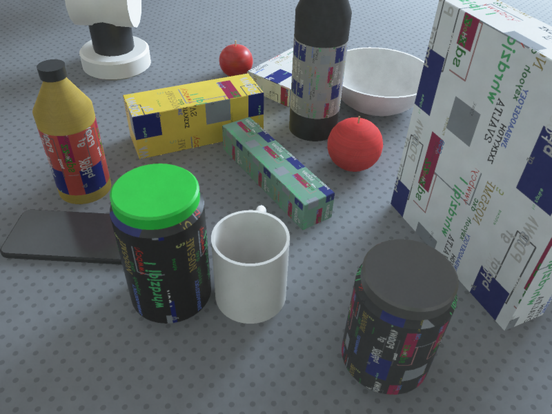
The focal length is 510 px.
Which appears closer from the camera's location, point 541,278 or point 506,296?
point 541,278

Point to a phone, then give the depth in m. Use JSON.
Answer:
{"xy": [63, 237], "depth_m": 0.605}

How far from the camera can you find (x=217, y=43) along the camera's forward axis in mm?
1035

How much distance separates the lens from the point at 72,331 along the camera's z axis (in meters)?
0.52

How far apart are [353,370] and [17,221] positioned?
1.429 feet

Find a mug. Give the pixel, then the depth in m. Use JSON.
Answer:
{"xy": [250, 281], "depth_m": 0.488}

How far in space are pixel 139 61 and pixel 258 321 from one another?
57.7cm

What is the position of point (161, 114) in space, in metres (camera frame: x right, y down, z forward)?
(-0.158, -0.128, 0.704)

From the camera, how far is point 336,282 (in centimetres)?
57.7

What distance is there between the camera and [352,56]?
0.90 m

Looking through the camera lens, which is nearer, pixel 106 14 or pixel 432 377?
pixel 432 377

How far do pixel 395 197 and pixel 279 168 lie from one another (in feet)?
0.51

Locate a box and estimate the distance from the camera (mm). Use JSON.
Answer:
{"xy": [190, 113], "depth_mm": 723}

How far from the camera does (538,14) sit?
1202 millimetres

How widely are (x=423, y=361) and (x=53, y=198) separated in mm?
497

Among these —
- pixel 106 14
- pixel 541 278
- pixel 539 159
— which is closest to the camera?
pixel 539 159

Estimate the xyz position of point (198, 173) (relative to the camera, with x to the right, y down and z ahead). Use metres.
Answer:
(-0.109, -0.047, 0.717)

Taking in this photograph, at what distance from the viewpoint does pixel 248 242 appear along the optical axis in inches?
21.94

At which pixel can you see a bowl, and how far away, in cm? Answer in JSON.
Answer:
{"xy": [381, 81], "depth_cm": 90.6}

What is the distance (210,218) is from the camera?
649 millimetres

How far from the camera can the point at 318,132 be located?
77.4cm
